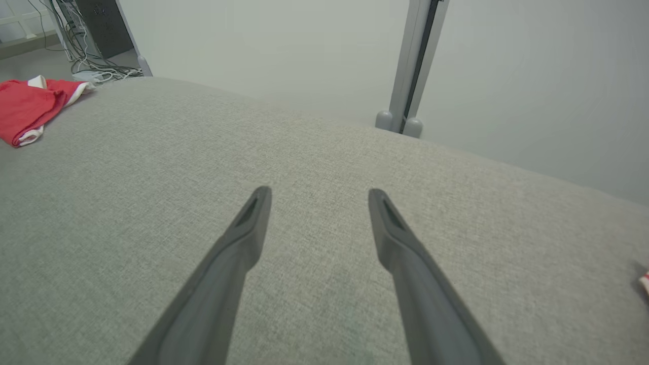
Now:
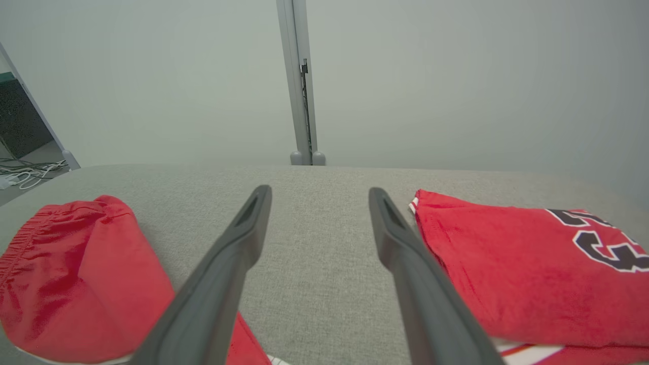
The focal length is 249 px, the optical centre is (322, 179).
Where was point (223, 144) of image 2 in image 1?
[300, 83]
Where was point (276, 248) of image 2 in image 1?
[381, 297]
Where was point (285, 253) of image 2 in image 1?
[399, 315]
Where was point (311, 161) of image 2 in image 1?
[402, 128]
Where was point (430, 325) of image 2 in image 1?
on the gripper
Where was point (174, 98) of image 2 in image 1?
[256, 12]
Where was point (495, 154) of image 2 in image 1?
out of view
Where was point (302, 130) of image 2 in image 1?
[404, 84]
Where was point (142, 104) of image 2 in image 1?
[221, 15]
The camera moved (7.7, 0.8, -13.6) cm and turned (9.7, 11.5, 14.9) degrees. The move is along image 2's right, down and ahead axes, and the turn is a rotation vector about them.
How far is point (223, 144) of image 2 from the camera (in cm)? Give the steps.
In image 1: (300, 83)
Lens distortion: small
With the camera's turn undone = (300, 83) rotated by (-9.7, -11.5, -14.9) degrees = (232, 140)
Disparity in x = 232 - 223 = 9 px, too small to triangulate
Depth ≈ 80.4 cm
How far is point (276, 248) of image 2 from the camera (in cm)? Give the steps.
In image 1: (381, 297)
Lens distortion: small
With the camera's turn undone = (381, 297) rotated by (-9.7, -11.5, -14.9) degrees = (369, 332)
Disparity in x = 369 - 276 = 93 px
Pixels from centre = 369 - 322 = 47 px
Depth = (focal length · move right - pixels from centre · move ahead) / disparity = (249 · 7.7 - 47 · (-13.6)) / 93 = (1917.3 - (-639.2)) / 93 = 2556.5 / 93 = 27.5 cm
